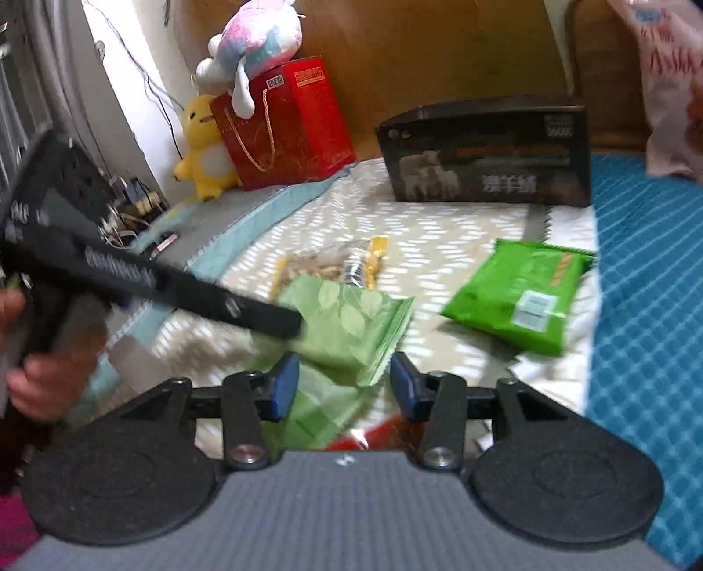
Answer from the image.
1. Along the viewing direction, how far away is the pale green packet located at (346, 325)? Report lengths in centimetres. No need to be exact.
14 cm
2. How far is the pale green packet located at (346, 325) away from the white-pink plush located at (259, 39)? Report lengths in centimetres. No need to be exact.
42 cm
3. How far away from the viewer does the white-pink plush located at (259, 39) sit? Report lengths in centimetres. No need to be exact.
34 cm
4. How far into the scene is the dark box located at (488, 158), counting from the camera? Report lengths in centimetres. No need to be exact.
23 cm
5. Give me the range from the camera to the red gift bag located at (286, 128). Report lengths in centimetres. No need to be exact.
44 cm
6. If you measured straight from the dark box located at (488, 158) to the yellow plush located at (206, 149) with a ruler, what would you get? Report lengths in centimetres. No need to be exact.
52 cm
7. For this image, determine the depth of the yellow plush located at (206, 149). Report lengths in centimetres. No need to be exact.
56 cm
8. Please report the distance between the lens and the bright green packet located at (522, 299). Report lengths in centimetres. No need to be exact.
13 cm
